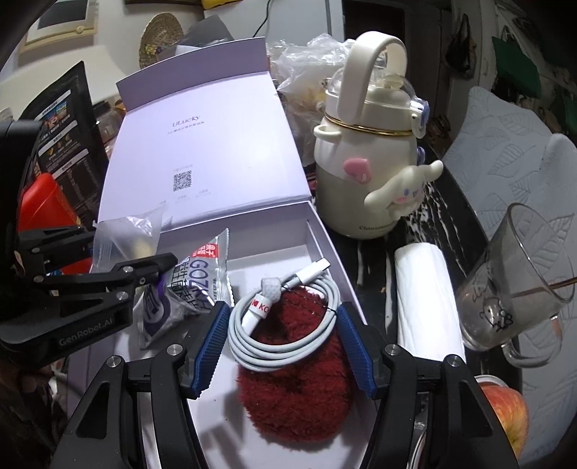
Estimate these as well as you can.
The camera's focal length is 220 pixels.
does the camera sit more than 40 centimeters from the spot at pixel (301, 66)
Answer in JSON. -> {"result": false}
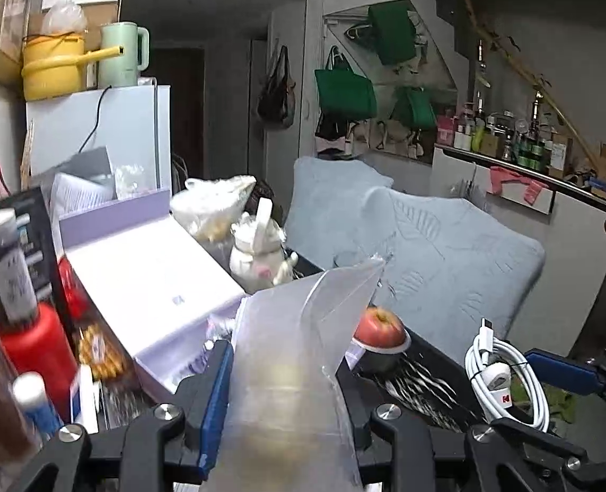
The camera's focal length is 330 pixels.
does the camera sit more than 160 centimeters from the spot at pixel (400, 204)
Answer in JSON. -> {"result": false}
